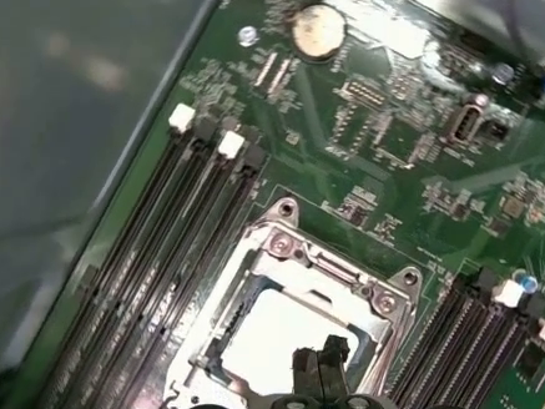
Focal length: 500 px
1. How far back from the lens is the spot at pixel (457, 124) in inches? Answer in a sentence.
The spot at pixel (457, 124) has a depth from the camera of 7.0 in.
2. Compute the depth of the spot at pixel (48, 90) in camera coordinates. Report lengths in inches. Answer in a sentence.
The camera's distance to the spot at pixel (48, 90) comes out to 4.7 in.
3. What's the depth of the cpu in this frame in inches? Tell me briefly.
The cpu lies at roughly 7.6 in from the camera.
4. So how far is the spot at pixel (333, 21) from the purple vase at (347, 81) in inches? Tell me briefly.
I can't find the purple vase in this picture.
